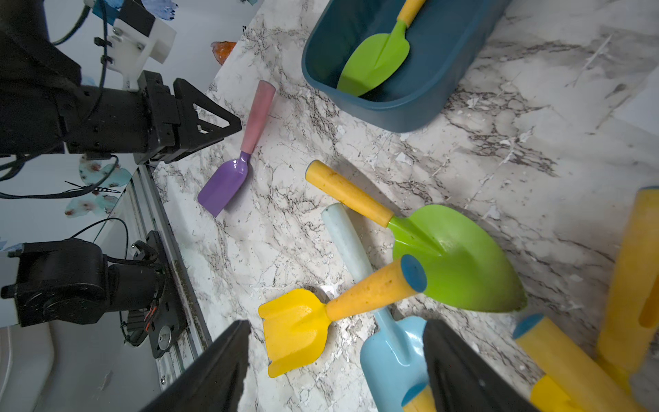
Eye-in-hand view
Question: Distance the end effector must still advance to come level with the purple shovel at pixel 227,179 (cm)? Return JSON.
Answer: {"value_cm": 27}

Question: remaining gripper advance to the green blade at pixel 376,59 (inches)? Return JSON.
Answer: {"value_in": 10}

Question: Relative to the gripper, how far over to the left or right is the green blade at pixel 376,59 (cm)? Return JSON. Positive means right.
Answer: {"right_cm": 5}

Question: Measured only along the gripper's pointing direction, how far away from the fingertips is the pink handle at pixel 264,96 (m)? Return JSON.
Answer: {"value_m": 0.30}

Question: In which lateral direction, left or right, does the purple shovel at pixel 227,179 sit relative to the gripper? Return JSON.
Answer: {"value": "left"}

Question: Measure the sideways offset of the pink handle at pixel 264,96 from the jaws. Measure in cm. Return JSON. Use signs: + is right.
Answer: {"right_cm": -10}

